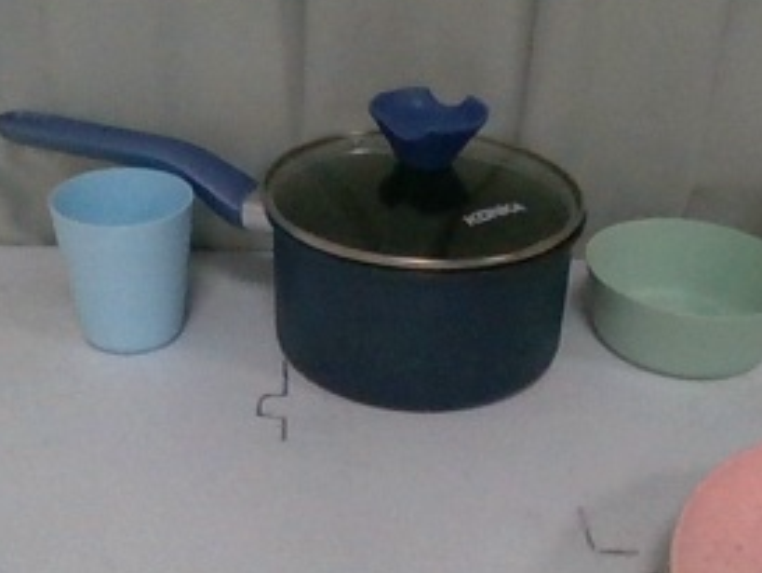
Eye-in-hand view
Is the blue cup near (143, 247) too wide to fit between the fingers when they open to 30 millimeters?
Yep.
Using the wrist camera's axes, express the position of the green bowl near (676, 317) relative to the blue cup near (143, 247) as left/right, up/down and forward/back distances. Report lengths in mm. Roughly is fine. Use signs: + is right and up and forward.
(276, -36, 6)
